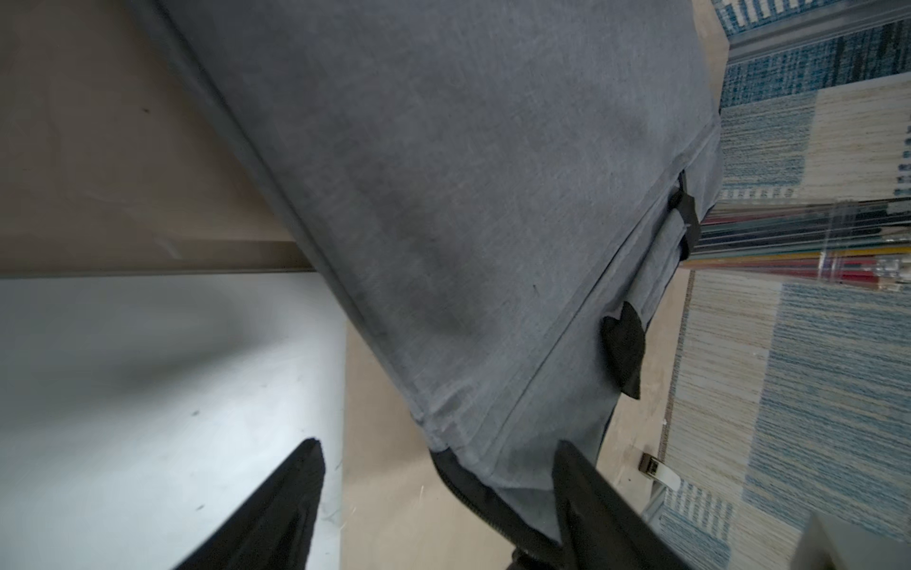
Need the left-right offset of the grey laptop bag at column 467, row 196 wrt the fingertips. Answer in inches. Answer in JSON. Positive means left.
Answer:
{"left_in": -0.3}
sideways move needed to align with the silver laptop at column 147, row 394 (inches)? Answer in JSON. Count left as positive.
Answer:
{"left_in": 3.7}
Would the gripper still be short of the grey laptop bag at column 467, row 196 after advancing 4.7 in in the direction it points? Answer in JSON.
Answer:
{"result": false}
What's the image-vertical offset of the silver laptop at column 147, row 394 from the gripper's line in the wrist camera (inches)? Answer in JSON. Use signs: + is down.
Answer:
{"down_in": -0.4}
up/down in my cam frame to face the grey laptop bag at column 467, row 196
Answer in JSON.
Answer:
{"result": "up"}
